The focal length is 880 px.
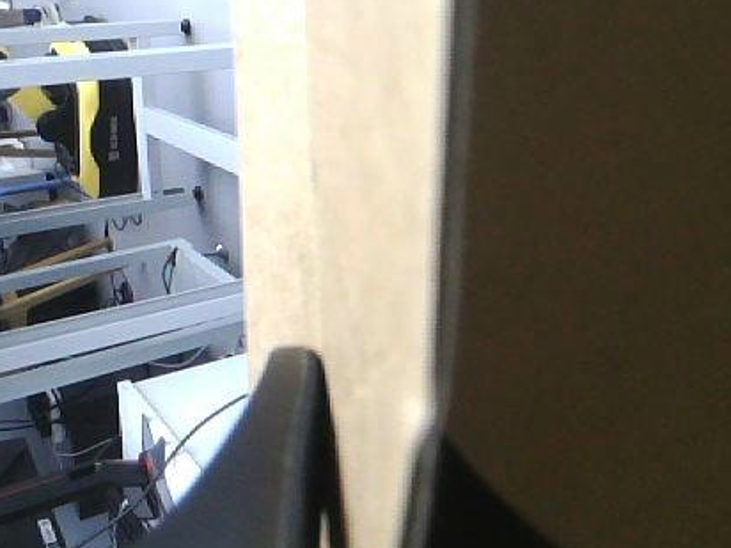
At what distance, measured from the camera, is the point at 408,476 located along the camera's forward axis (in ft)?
0.279

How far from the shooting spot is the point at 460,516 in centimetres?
7.9

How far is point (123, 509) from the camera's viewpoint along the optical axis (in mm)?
1886

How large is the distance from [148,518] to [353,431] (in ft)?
6.078

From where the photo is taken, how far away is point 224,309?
7.605ft

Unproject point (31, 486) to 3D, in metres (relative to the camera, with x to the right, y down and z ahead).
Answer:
(-0.603, 0.380, 1.622)

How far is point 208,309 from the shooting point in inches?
90.21

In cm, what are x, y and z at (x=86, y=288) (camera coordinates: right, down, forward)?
(-116.2, 5.9, 364.4)

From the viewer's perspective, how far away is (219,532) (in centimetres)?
7.5

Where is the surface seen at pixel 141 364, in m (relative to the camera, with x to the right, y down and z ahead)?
(-0.573, 0.229, 2.262)

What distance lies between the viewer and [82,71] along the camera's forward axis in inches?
74.56

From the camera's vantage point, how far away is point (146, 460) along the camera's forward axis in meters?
1.771

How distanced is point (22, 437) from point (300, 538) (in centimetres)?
207.0

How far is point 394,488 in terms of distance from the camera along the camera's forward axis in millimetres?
84
